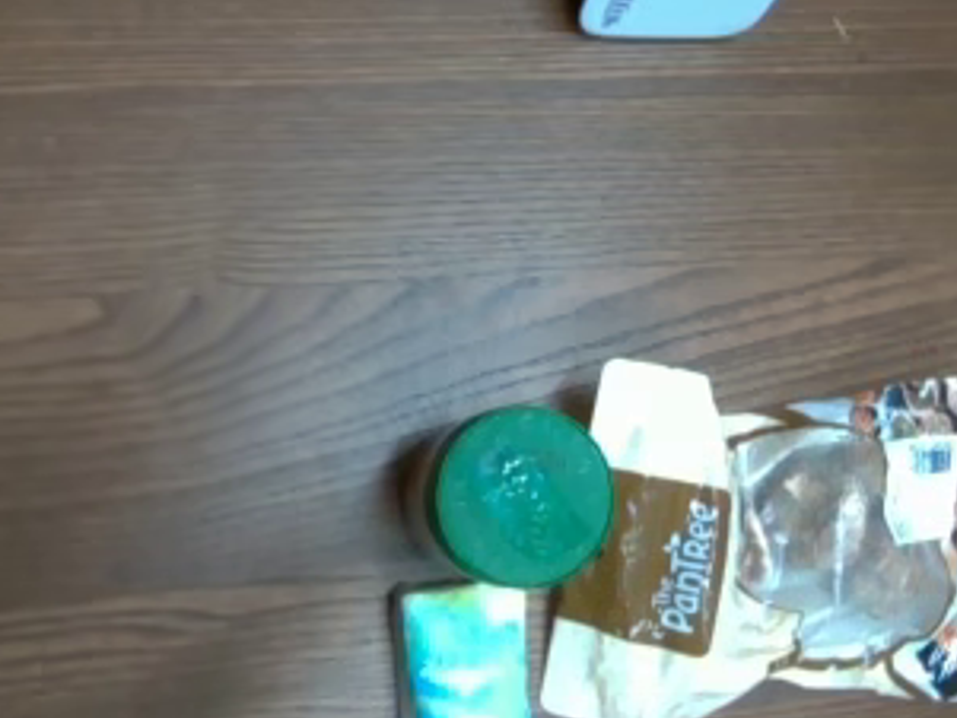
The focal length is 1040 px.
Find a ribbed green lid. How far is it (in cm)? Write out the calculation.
Pixel: (523, 478)
Edge pixels: (430, 497), (612, 497)
Apparent span = 612 - 430 = 182 px
Real span: about 6.6 cm
Distance = focal length * real span / apparent span = 1040 * 6.6 / 182 = 37.7 cm
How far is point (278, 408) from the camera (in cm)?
43.7
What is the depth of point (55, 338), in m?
0.420
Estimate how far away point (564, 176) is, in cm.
47.6
